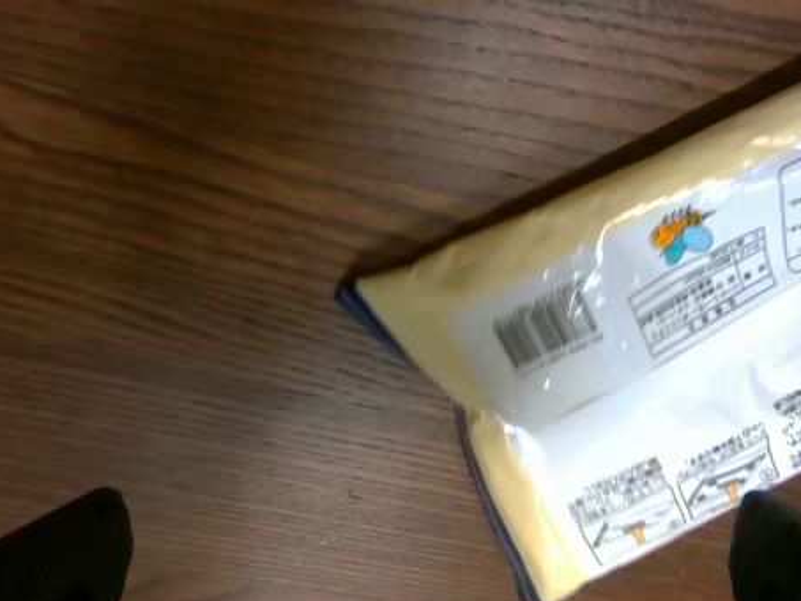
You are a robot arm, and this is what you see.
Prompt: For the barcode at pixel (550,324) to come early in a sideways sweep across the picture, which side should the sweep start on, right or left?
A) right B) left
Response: A

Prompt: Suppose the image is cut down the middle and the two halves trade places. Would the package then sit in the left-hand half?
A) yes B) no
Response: A

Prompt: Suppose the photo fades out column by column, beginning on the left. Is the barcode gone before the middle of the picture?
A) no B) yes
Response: A

